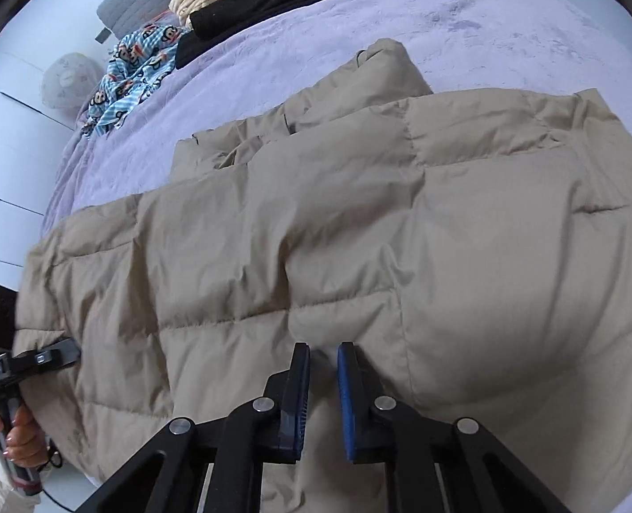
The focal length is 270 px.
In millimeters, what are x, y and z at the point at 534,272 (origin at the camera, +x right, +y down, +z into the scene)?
(81, 4, 77)

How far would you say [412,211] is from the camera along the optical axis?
11.2 cm

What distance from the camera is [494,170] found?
3.93 inches

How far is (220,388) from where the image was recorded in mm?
120

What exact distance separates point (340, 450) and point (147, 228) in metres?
0.176

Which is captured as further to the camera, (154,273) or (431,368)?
(154,273)

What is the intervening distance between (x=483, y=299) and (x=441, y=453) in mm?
56

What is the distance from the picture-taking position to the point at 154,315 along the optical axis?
0.155m

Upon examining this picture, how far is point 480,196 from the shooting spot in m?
0.099

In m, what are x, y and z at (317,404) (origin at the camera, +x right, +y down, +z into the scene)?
(0.000, 0.062, 0.104)

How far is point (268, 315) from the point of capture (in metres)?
0.128

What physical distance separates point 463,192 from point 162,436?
0.464 ft

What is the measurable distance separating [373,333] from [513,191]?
0.282ft

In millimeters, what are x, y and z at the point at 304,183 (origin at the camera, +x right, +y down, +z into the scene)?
(-5, -34, 123)

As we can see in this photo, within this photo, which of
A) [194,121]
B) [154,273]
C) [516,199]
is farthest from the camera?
[194,121]

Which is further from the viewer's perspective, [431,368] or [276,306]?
[276,306]

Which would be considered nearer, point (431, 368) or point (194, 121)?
point (431, 368)

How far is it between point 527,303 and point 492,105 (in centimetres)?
10.1

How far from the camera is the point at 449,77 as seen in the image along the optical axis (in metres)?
0.197

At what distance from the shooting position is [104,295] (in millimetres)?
158

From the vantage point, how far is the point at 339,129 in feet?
0.409

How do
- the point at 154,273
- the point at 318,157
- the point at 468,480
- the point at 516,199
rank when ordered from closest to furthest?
the point at 468,480, the point at 516,199, the point at 318,157, the point at 154,273
